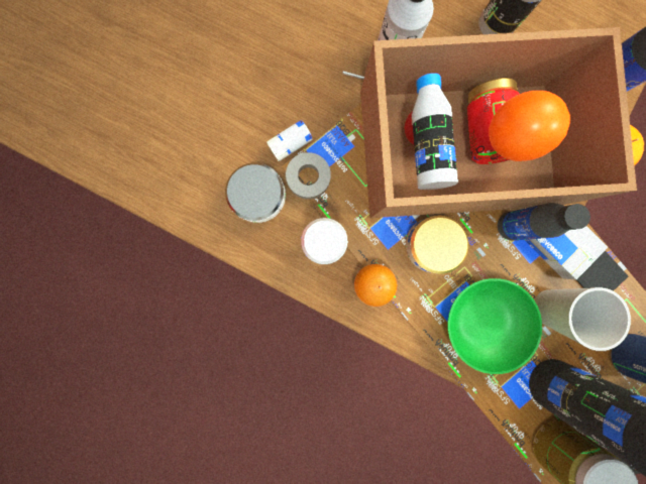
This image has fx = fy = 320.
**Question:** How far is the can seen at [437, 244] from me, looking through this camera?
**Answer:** Roughly 460mm.

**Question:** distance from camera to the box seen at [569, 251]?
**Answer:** Its depth is about 470mm.

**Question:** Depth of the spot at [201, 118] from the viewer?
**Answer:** Approximately 499mm.

